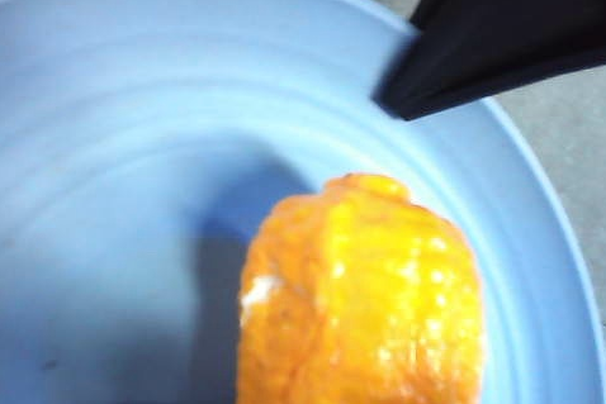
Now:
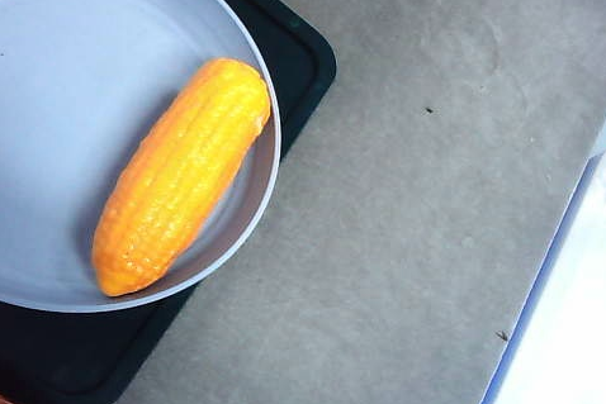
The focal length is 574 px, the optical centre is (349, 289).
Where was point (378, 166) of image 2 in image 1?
hidden
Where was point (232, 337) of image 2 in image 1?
hidden
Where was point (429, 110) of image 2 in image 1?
hidden
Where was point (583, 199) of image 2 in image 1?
out of view
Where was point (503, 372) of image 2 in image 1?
out of view
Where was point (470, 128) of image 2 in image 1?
hidden
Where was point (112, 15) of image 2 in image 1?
out of view
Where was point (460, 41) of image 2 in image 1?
out of view
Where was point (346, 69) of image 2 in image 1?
out of view
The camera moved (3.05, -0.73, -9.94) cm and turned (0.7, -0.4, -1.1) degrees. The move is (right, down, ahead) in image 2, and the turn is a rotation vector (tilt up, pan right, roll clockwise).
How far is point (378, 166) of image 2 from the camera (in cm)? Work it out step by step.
Same point in image 1: hidden, so can't triangulate
Depth by eye ≈ 37.8 cm
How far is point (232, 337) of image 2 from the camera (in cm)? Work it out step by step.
Same point in image 1: hidden, so can't triangulate
Depth by eye ≈ 32.7 cm
